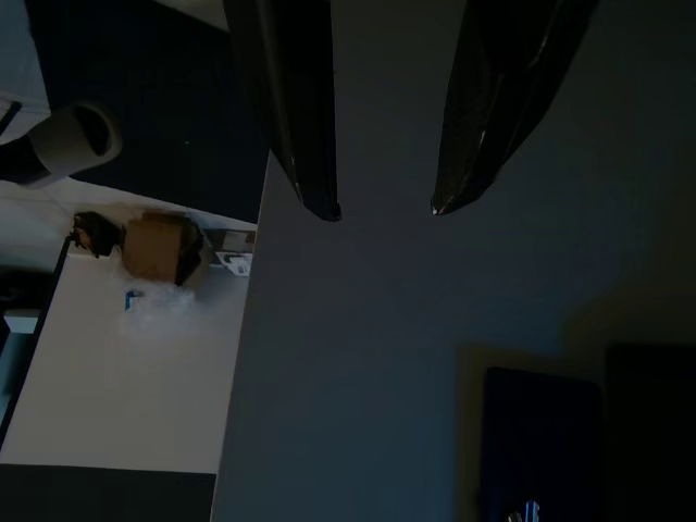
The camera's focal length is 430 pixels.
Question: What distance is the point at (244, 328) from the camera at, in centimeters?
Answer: The point at (244, 328) sits 25.9 centimeters from the camera.

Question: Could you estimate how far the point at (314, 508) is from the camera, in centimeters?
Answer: The camera is separated from the point at (314, 508) by 23.1 centimeters.

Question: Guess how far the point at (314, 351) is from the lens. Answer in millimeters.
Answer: The range from the camera to the point at (314, 351) is 260 millimeters.

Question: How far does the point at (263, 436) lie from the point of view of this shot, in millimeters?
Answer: From the lens, the point at (263, 436) is about 240 millimeters away.

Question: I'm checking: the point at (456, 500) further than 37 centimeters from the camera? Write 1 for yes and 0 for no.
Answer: 0

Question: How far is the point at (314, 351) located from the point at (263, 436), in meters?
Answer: The distance separating the point at (314, 351) and the point at (263, 436) is roughly 0.055 meters.

